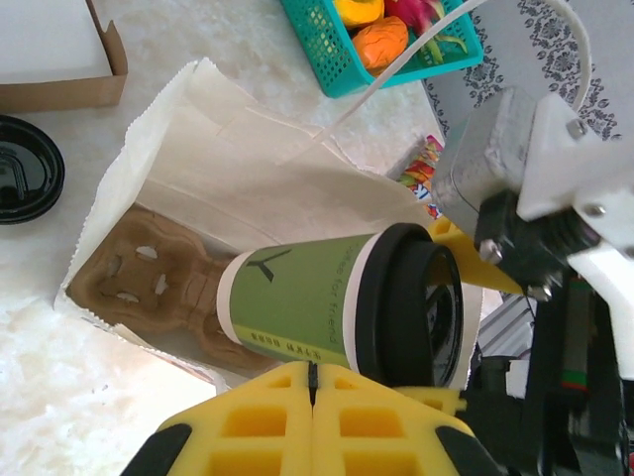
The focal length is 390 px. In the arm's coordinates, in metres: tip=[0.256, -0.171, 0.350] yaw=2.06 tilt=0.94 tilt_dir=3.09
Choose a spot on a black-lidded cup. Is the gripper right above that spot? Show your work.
Black-lidded cup: pixel (25, 169)
Where the gripper would land: (101, 366)
Offset right in the image: about -0.091 m
Offset up in the image: about 0.166 m
Image right, in the arm's axes = (cos(yaw), sin(yaw)) = (cos(2.06), sin(2.06)) = (-0.470, 0.883)
Image up, in the arm's axes = (-sin(yaw), cos(yaw)) = (-0.883, -0.470)
Move = offset right * image right + offset up * image up = -0.091 * (-0.470, 0.883) + 0.166 * (-0.883, -0.470) = (-0.104, -0.158) m
New position = tip + move = (0.256, -0.171) + (-0.104, -0.158) = (0.152, -0.329) m
Distance to move = sqrt((-0.104)^2 + (-0.158)^2) = 0.189 m
Lined up (within 0.02 m)? 0.189 >= 0.02, so no
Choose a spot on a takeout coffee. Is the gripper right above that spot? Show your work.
Takeout coffee: pixel (297, 297)
Where the gripper would land: (101, 366)
Offset right in the image: about 0.042 m
Offset up in the image: about 0.034 m
Image right, in the arm's axes = (cos(yaw), sin(yaw)) = (cos(2.06), sin(2.06)) = (-0.470, 0.883)
Image up, in the arm's axes = (-sin(yaw), cos(yaw)) = (-0.883, -0.470)
Move = offset right * image right + offset up * image up = 0.042 * (-0.470, 0.883) + 0.034 * (-0.883, -0.470) = (-0.050, 0.021) m
New position = tip + move = (0.256, -0.171) + (-0.050, 0.021) = (0.206, -0.150) m
Distance to move = sqrt((-0.050)^2 + 0.021^2) = 0.054 m
Lined up (within 0.02 m)? 0.054 >= 0.02, so no
